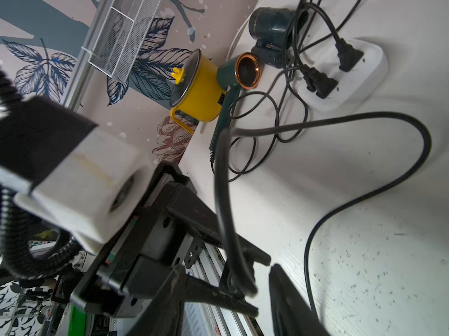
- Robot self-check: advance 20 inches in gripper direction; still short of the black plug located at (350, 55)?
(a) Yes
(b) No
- b
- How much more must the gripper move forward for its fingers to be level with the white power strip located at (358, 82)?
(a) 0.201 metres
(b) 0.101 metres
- a
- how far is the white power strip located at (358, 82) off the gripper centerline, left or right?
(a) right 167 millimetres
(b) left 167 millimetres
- a
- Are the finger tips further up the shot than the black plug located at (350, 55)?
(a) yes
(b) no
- b
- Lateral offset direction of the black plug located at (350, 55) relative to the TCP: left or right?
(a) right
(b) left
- a
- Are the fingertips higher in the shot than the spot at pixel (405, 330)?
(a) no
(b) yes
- b
